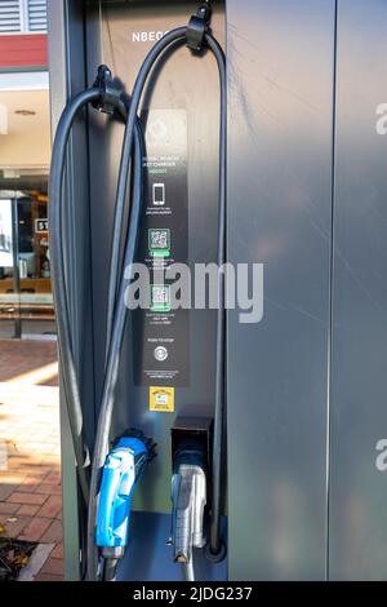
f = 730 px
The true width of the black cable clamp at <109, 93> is 0.07 m.
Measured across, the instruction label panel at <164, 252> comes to 0.11 m.
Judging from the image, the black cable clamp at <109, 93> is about 0.11 m long.
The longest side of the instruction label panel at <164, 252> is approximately 0.65 m.
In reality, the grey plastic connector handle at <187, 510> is 0.06 m wide.
